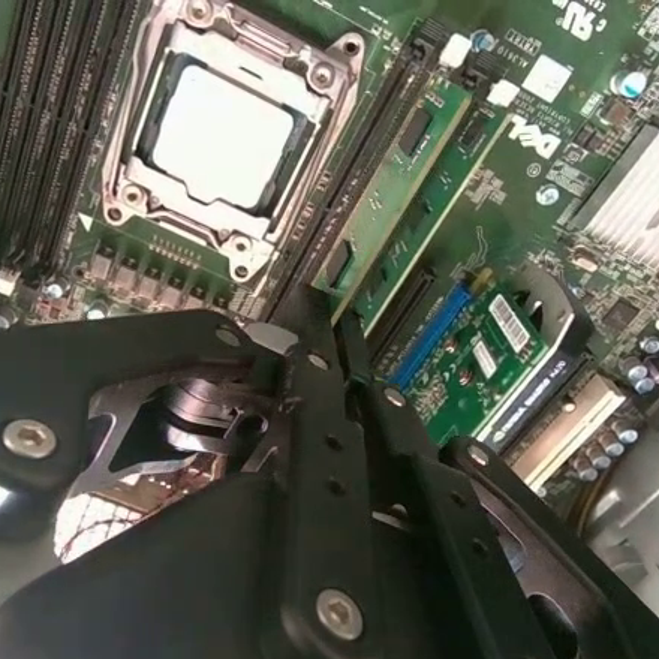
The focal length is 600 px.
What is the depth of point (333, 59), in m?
0.202
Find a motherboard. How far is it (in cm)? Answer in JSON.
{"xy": [517, 183], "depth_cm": 22.6}
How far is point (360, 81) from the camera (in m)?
0.209
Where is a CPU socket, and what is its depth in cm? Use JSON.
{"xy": [235, 113], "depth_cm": 21.0}
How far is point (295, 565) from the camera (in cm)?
6.8
